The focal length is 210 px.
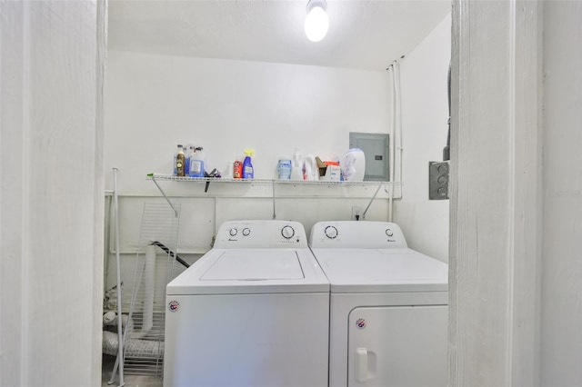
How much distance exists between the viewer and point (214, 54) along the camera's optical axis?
181 centimetres

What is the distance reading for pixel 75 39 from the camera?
0.32 m

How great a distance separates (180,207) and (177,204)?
0.03 metres

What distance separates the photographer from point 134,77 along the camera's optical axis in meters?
1.81

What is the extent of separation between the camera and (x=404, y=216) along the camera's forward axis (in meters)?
1.83

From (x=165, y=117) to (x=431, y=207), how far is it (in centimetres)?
222

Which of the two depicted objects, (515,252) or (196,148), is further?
(196,148)

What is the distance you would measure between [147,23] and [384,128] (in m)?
2.02

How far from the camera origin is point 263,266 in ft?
3.67

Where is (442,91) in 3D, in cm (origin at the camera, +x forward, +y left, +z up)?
(142, -100, 68)

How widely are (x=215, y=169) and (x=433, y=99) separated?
1711mm

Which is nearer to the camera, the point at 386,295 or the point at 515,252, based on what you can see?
the point at 515,252

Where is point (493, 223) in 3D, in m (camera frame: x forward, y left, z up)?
(0.34, -0.32, -0.05)

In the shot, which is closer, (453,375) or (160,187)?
(453,375)

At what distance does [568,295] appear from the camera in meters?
0.28

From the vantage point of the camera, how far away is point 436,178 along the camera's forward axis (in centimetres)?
62

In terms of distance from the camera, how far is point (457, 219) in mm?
408

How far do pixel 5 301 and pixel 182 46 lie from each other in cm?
204

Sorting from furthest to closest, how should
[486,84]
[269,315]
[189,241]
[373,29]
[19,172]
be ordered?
[189,241] > [373,29] > [269,315] > [486,84] > [19,172]

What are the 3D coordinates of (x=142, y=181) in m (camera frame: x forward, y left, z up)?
(1.80, 1.25, 0.10)

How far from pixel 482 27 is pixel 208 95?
6.27 feet

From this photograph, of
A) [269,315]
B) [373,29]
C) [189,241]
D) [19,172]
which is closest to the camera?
[19,172]

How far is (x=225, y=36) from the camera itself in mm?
1613
